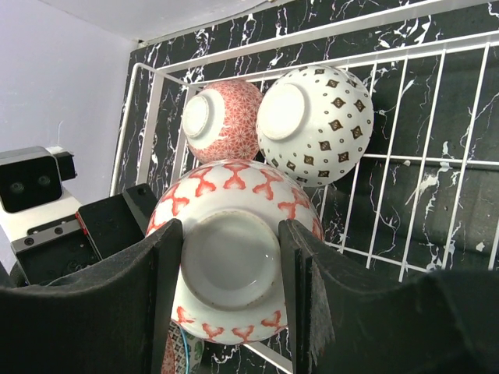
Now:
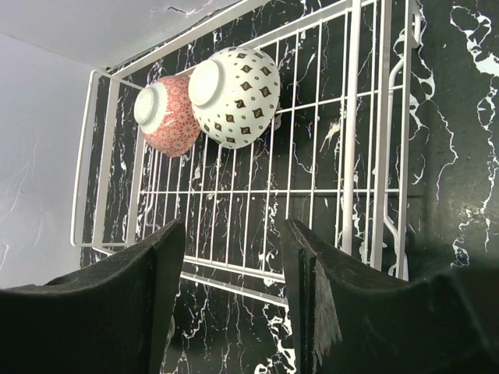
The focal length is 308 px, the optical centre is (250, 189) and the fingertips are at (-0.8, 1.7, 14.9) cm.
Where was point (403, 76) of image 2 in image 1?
out of view
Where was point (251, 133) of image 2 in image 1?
[329, 176]
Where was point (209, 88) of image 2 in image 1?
[289, 123]
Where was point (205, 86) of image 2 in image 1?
[283, 117]
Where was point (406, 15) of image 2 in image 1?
out of view
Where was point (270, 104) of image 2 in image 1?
[358, 147]
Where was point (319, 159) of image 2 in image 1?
[403, 213]
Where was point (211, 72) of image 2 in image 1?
[293, 100]
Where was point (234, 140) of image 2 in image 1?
[306, 180]
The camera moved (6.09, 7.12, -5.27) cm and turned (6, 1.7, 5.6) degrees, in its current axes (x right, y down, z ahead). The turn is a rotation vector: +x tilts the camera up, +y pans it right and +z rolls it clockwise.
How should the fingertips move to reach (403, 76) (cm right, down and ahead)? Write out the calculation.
In image 1: out of view, so can't triangulate
Depth ≈ 27.9 cm
Right of the camera ≈ 14.1 cm
Down from the camera ≈ -10.4 cm
Offset = (right, down, depth) − fingertips = (14.1, -10.4, 27.9) − (-0.8, 1.7, 14.9) = (14.9, -12.1, 13.0) cm
Between the fingers? no
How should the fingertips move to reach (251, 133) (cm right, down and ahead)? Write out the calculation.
In image 1: (329, 176)
Lens distortion: small
Without the rotation = (329, 176) rotated by (-6, -1.7, -5.6) degrees = (319, 201)
Shift in x = 319 − 251 = 68 px
Pixels from centre = 319 − 250 = 69 px
Depth = (focal length × move right − pixels from centre × move ahead) ÷ shift = (308 × 6.09 − 69 × (-5.27)) ÷ 68 = (1875.72 − (-363.63)) ÷ 68 = 2239.35 ÷ 68 = 32.9 cm
Right of the camera = (x − centre x) × depth ÷ focal length = (251 − 250) × 32.9 ÷ 308 = 0.1 cm
Down from the camera = (y − centre y) × depth ÷ focal length = (133 − 189) × 32.9 ÷ 308 = -6.0 cm
Offset = (right, down, depth) − fingertips = (0.1, -6.0, 32.9) − (-0.8, 1.7, 14.9) = (0.9, -7.7, 18.0) cm
Between the fingers? no
